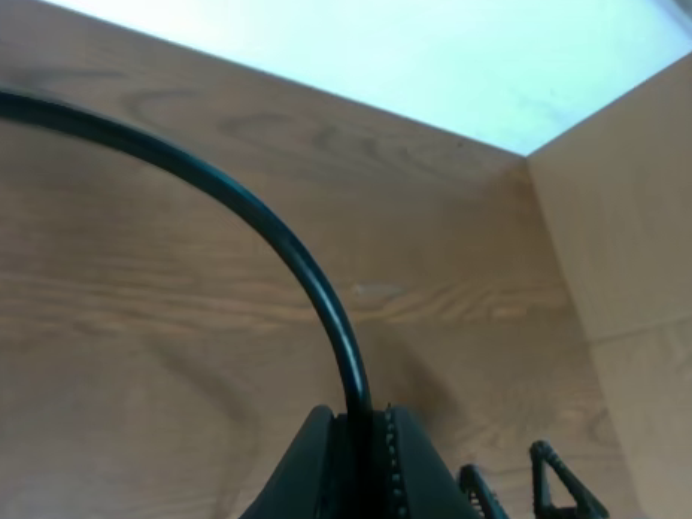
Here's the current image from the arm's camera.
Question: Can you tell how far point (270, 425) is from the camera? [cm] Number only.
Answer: 47.9

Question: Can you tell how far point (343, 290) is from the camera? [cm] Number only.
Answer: 59.6

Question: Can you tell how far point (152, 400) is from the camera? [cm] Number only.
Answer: 42.5

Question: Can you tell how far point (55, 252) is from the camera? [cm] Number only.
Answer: 42.3

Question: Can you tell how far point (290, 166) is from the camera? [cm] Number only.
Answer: 61.8

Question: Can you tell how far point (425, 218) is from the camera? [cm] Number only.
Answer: 74.6

